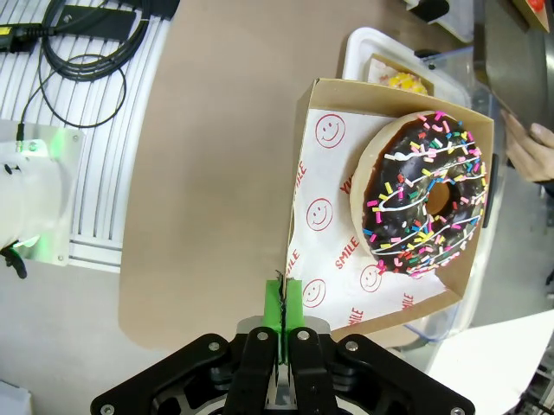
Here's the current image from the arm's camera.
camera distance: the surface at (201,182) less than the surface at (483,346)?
yes

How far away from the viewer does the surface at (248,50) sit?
39.0cm

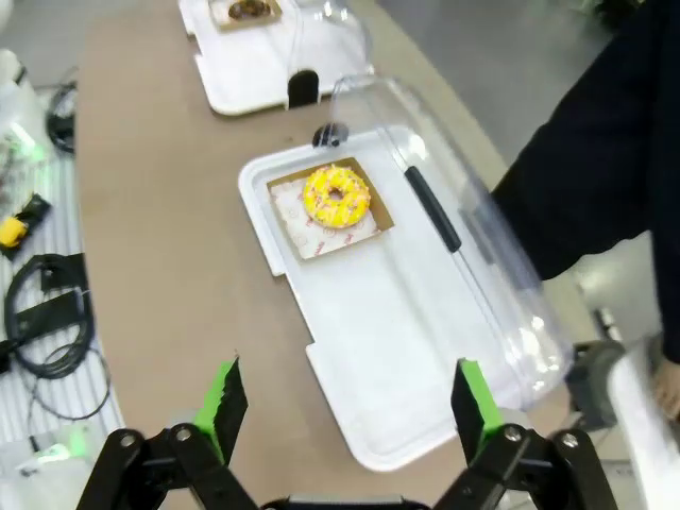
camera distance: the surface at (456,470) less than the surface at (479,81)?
yes

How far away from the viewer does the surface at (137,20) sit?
68.1cm

